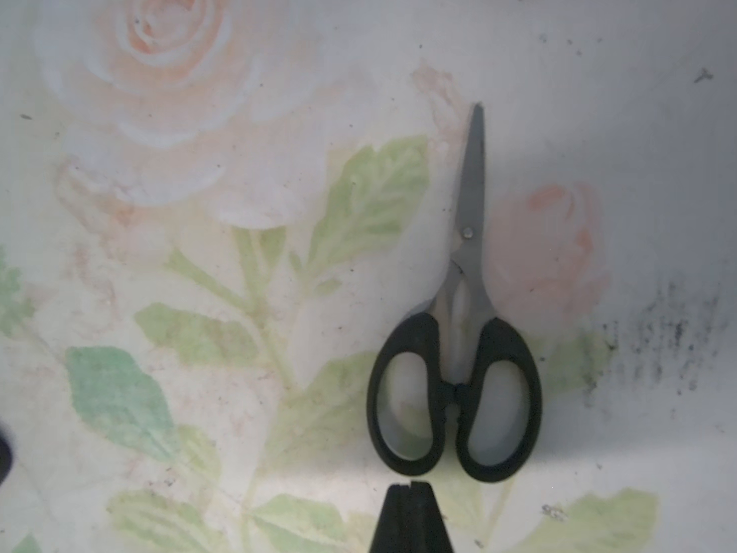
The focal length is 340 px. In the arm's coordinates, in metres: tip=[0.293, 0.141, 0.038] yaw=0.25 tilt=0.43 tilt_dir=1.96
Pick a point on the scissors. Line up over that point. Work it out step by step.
Scissors: at (414, 337)
Where the gripper would land: (404, 448)
Gap right in the image ≈ 0.003 m
Gap up in the image ≈ 0.037 m
Image right, in the arm's axes = (cos(yaw), sin(yaw)) = (cos(0.25), sin(0.25)) = (0.969, 0.247)
Image up, in the arm's axes = (-sin(yaw), cos(yaw)) = (-0.247, 0.969)
Move = gap right × image right + gap up × image up = 0.003 × (0.969, 0.247) + 0.037 × (-0.247, 0.969) = (-0.006, 0.037) m
New position = tip + move = (0.293, 0.141) + (-0.006, 0.037) = (0.287, 0.178) m
Length of the move = √((-0.006)² + 0.037²) = 0.037 m
Lined up before moving (within 0.02 m)? 0.037 ≥ 0.02, so no
